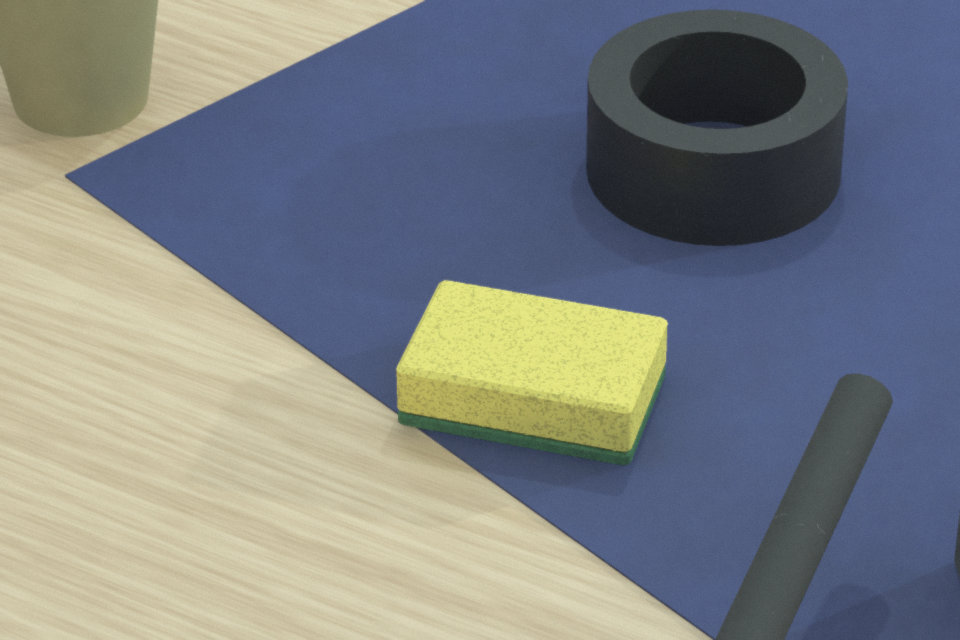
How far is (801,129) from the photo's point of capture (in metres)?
1.35

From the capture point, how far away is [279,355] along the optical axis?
1.31 metres

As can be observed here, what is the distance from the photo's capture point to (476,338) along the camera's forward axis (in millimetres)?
1265

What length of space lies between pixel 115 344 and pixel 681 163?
0.25 meters

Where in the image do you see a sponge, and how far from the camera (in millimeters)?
(532,372), 1248 millimeters

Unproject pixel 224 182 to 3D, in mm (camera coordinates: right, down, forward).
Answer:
(-112, -60, 1401)

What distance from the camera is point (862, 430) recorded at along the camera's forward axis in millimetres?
1160

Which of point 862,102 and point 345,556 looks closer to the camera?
point 345,556

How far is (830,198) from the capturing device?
54.42 inches

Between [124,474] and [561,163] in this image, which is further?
[561,163]

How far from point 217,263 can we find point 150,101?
131mm

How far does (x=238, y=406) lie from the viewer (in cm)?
128.1

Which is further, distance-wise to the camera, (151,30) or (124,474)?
(151,30)

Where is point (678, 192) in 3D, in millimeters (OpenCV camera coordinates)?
(84, -54, 1349)

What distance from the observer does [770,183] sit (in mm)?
1346

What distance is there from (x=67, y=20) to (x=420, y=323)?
0.23 meters

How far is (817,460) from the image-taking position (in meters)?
1.15

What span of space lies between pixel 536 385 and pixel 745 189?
0.16 metres
